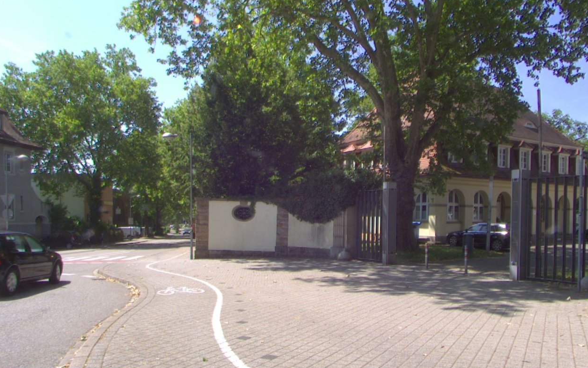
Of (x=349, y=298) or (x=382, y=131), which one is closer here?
(x=349, y=298)

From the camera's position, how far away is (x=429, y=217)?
28501mm

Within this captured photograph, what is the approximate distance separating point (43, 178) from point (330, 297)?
43.4 metres

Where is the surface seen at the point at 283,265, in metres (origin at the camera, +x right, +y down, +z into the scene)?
(-0.40, 2.95, 17.19)

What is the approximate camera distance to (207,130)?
22010 mm

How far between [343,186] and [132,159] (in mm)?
33807

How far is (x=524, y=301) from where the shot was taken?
358 inches

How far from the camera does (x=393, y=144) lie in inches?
807

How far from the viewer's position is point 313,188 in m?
20.4

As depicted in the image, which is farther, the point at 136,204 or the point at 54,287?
the point at 136,204

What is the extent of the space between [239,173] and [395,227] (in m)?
9.77

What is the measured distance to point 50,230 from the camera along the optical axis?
43.8m

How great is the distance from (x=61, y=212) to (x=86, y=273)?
1285 inches

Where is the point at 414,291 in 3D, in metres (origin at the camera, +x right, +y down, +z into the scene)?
(2.79, 2.40, 10.50)

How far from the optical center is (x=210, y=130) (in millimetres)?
21937

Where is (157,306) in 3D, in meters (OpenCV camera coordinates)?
(-2.49, 2.15, 8.30)

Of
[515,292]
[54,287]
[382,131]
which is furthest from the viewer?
[382,131]

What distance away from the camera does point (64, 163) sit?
45598 mm

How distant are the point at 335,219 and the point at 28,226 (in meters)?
32.9

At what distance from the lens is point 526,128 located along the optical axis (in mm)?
36429

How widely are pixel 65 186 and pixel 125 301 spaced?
4582cm

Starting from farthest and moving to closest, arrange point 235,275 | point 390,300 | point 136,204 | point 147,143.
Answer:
point 136,204 > point 147,143 > point 235,275 > point 390,300

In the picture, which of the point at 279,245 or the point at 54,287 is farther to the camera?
the point at 279,245
